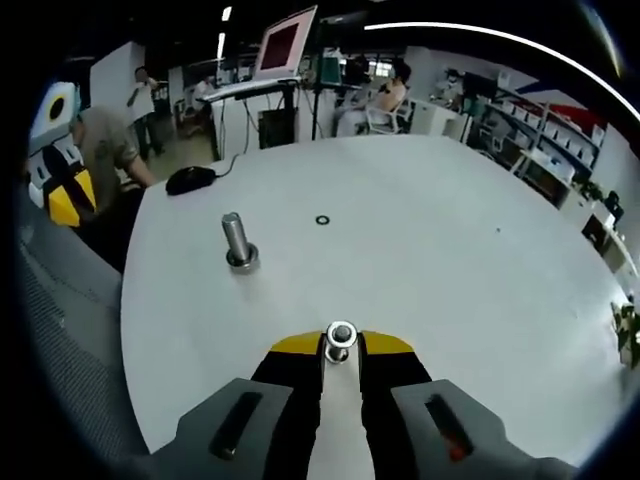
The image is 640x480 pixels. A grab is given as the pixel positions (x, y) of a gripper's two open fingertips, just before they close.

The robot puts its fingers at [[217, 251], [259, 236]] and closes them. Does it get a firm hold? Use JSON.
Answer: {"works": true}

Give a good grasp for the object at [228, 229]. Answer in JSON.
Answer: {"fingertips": [[223, 250], [248, 231]]}

